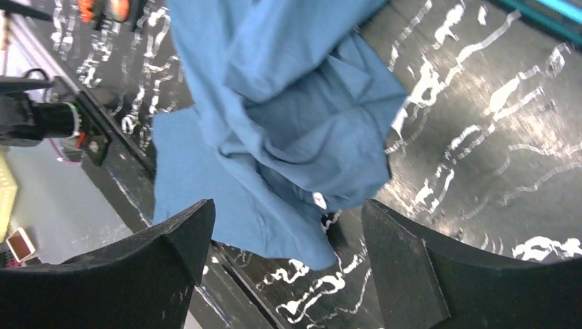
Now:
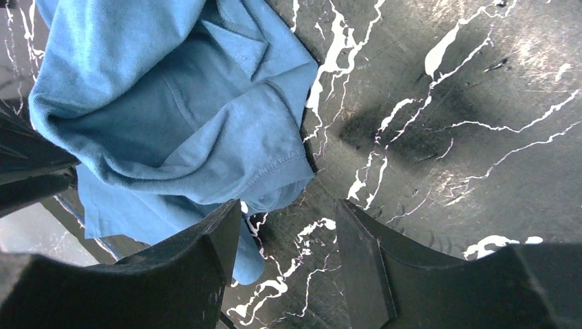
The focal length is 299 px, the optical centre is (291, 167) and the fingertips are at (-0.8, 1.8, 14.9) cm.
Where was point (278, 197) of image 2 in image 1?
[362, 194]
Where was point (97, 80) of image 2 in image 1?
[261, 84]
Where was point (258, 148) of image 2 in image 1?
[354, 152]
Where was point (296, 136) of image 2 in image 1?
[381, 147]
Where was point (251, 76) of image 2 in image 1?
[357, 97]
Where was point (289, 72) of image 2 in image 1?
[383, 99]
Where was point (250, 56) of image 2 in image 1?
[360, 83]
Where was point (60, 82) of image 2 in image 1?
[236, 82]
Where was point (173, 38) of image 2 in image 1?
[309, 64]
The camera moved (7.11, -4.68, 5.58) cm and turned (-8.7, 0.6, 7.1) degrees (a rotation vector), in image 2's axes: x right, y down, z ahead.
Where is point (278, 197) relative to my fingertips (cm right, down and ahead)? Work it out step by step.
Same point in image 1: (362, 194)
Lens distortion: small
Corrected for the turn = (362, 194) rotated by (8.7, -0.6, -7.1) degrees = (359, 140)
Parallax in x = 359 - 278 = 81 px
Pixels from centre = 359 - 291 = 68 px
Depth = (focal length × move right - pixels from centre × move ahead) / parallax = (299 × 7.11 - 68 × 5.58) / 81 = (2125.89 - 379.44) / 81 = 1746.45 / 81 = 21.6 cm
Right of the camera = (x - centre x) × depth / focal length = (278 - 291) × 21.6 / 299 = -0.9 cm
Down from the camera = (y - centre y) × depth / focal length = (197 - 167) × 21.6 / 299 = 2.2 cm
Offset = (right, down, depth) - fingertips = (-0.9, 2.2, 21.6) - (-0.8, 1.8, 14.9) = (-0.1, 0.4, 6.7) cm
Is that point where the fingertips would close? no
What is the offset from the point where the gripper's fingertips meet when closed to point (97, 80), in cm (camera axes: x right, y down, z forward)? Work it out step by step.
Same point in image 1: (261, 84)
Lens distortion: small
Corrected for the turn = (261, 84) rotated by (8.7, -0.6, -7.1) degrees = (243, 37)
Parallax in x = 243 - 97 = 146 px
Pixels from centre = 243 - 291 = -48 px
Depth = (focal length × move right - pixels from centre × move ahead) / parallax = (299 × 7.11 - (-48) × 5.58) / 146 = (2125.89 - (-267.84)) / 146 = 2393.73 / 146 = 16.4 cm
Right of the camera ≈ -10.8 cm
Down from the camera ≈ -4.9 cm
Offset = (right, down, depth) - fingertips = (-10.8, -4.9, 16.4) - (-0.8, 1.8, 14.9) = (-10.0, -6.7, 1.5) cm
Is that point where the fingertips would close? no
